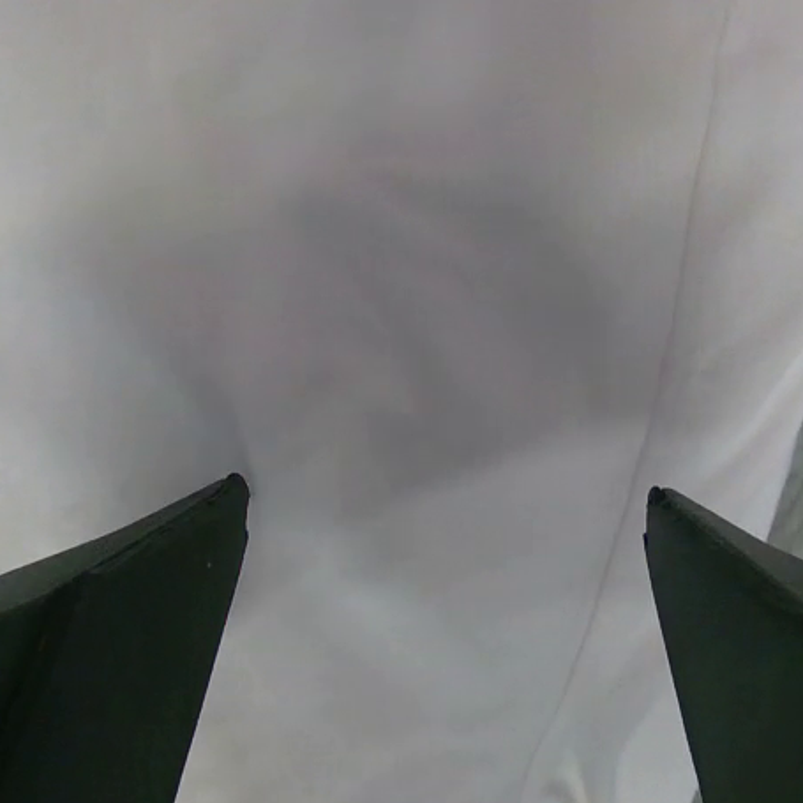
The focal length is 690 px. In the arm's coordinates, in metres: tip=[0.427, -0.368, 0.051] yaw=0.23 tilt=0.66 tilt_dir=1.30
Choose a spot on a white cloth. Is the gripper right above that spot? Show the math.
White cloth: at (468, 267)
Where the gripper would land: (408, 453)
Gap right in the image ≈ 0.015 m
Gap up in the image ≈ 0.047 m
Image right, in the arm's axes = (cos(yaw), sin(yaw)) = (cos(0.23), sin(0.23)) = (0.974, 0.228)
Image up, in the arm's axes = (-sin(yaw), cos(yaw)) = (-0.228, 0.974)
Move = gap right × image right + gap up × image up = 0.015 × (0.974, 0.228) + 0.047 × (-0.228, 0.974) = (0.004, 0.049) m
Target = tip + move = (0.427, -0.368) + (0.004, 0.049) = (0.431, -0.319) m
Length of the move = √(0.004² + 0.049²) = 0.049 m
Lined up (within 0.02 m)? 0.049 ≥ 0.02, so no
